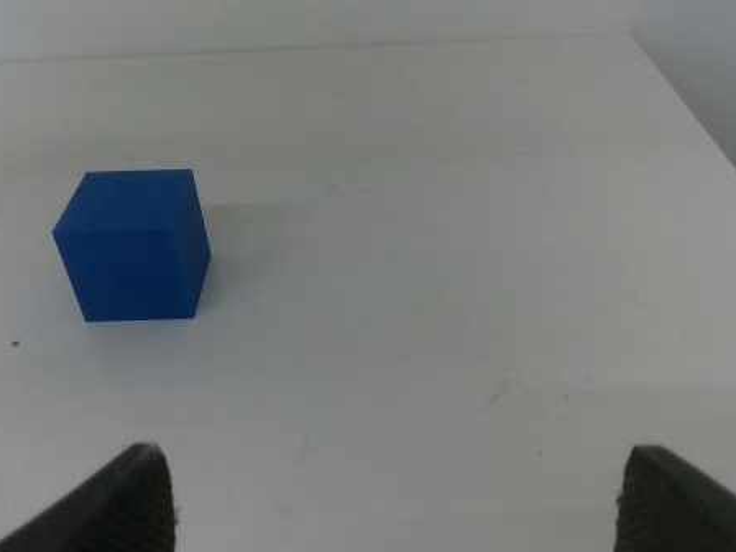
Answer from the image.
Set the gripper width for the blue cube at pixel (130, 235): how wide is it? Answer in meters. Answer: 0.072 meters
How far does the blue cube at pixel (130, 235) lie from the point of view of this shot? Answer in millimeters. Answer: 316 millimeters
